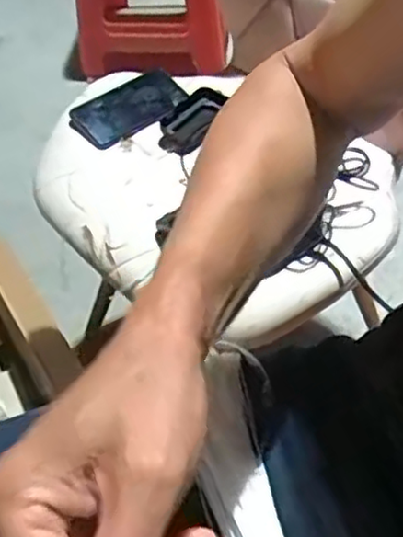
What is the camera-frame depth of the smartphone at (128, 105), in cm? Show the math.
Edges: (79, 134), (177, 84)
True size across the view ≈ 15.1 cm
Size in the image = √((177 - 79)² + (134 - 84)²) = 110 px
Focal length ≈ 680 px
Depth = focal length × true size / size in the image = 680 × 15.1 / 110 = 93.3 cm
